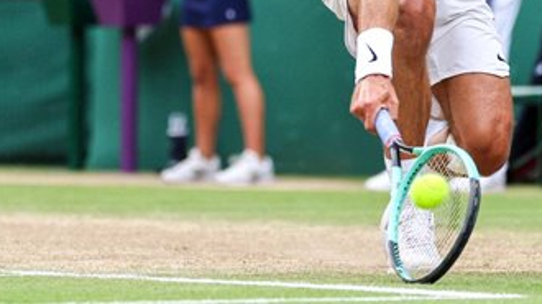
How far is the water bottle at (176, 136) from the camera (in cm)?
2898.4
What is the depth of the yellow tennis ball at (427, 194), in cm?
1153.9
